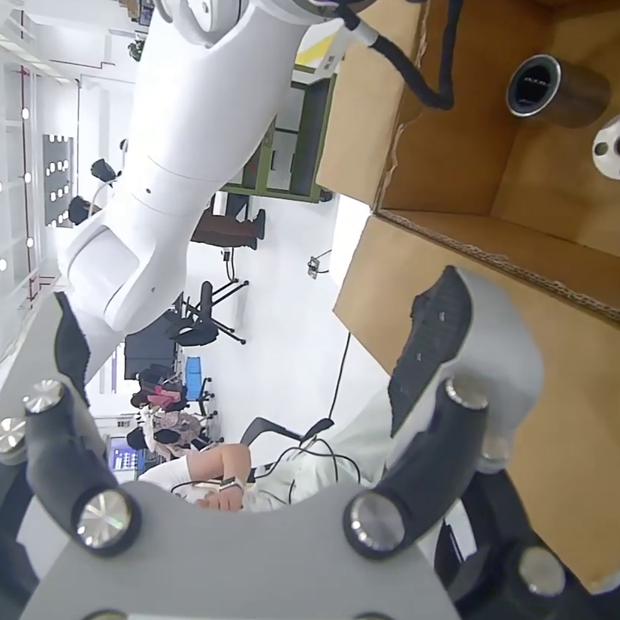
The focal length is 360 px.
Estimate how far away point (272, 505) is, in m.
0.974
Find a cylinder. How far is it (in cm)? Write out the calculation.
Pixel: (554, 90)
Edges: (552, 122), (565, 61)
Size in pixels = sqrt((565 - 552)**2 + (122 - 61)**2) = 62 px
True size ~ 4.9 cm
Distance from the camera = focal length * true size / size in pixels = 360 * 4.9 / 62 = 28.5 cm
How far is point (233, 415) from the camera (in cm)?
350.2
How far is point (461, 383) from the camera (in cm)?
7.2
